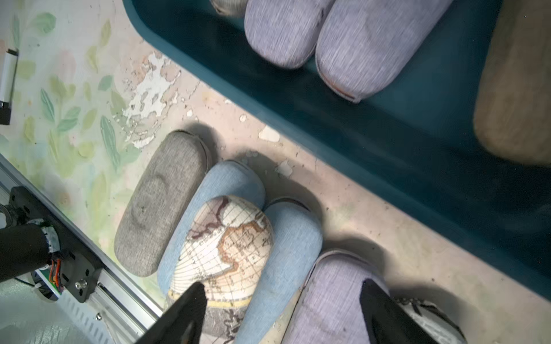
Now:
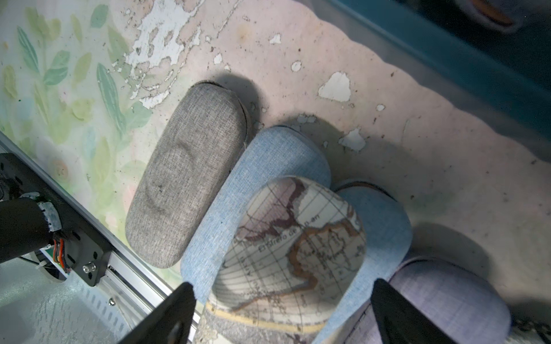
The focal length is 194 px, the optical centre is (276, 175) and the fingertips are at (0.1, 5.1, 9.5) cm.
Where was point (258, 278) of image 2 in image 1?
[200, 265]
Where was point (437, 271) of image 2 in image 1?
[337, 261]
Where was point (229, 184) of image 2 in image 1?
[192, 203]
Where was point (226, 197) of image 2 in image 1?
[190, 213]
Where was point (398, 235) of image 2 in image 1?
[309, 236]
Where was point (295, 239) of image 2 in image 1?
[221, 235]
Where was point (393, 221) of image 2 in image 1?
[305, 225]
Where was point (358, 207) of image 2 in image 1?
[279, 216]
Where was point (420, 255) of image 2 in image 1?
[330, 251]
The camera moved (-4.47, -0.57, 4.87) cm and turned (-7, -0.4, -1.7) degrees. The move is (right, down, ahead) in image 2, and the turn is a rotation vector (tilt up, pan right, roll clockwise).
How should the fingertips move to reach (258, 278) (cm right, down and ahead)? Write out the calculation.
Same point in image 1: (200, 265)
Lens distortion: small
With the camera's turn undone = (200, 265) rotated by (7, 0.4, 1.7) degrees = (203, 235)
Shift in x = 203 - 258 = -55 px
Pixels from centre = 203 - 276 = -73 px
Depth = (focal length * move right - pixels from centre * move ahead) / shift = (194 * (-4.47) - (-73) * 4.87) / (-55) = (-867.18 - (-355.51)) / (-55) = -511.67 / (-55) = 9.3 cm
Right of the camera ~ -0.8 cm
Down from the camera ~ 4.6 cm
Offset = (right, down, depth) - fingertips = (-0.8, 4.6, 9.3) - (0.1, 5.1, 9.5) = (-0.9, -0.5, -0.2) cm
Is that point where the fingertips would close? yes
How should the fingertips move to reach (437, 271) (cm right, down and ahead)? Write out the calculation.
Same point in image 1: (337, 261)
Lens distortion: small
With the camera's turn undone = (337, 261) rotated by (7, 0.4, 1.7) degrees = (334, 236)
Shift in x = 334 - 437 = -103 px
Pixels from centre = 334 - 276 = 58 px
Depth = (focal length * move right - pixels from centre * move ahead) / shift = (194 * (-4.47) - 58 * 4.87) / (-103) = (-867.18 - 282.46) / (-103) = -1149.64 / (-103) = 11.2 cm
Right of the camera ~ 9.3 cm
Down from the camera ~ 5.2 cm
Offset = (right, down, depth) - fingertips = (9.3, 5.2, 11.2) - (0.1, 5.1, 9.5) = (9.2, 0.1, 1.7) cm
Is that point where the fingertips would close? no
